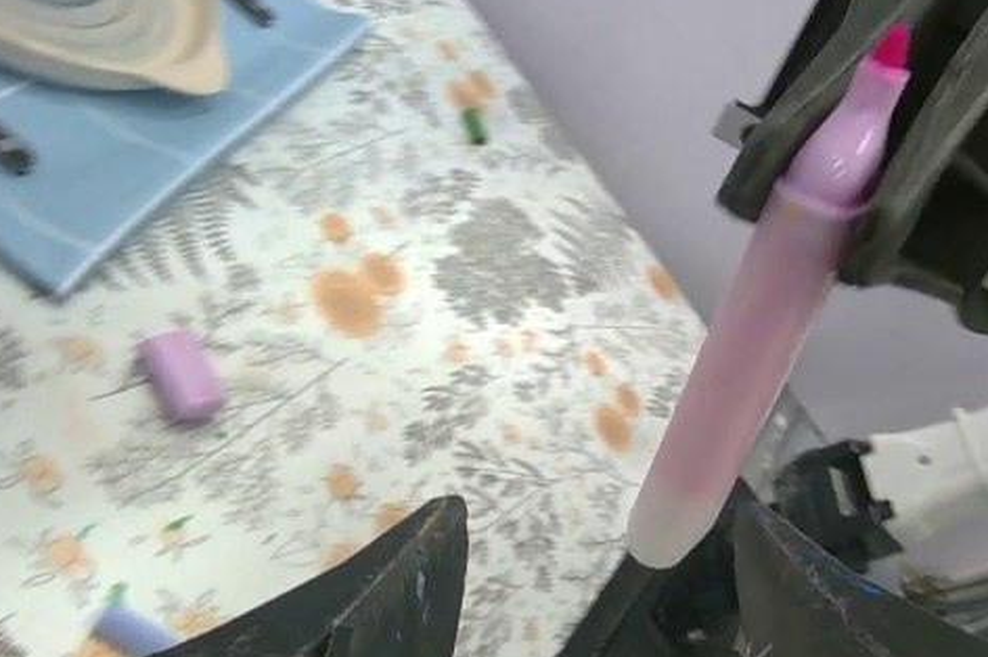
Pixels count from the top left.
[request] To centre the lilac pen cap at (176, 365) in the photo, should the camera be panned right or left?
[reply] Left
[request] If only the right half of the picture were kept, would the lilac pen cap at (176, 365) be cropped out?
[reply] Yes
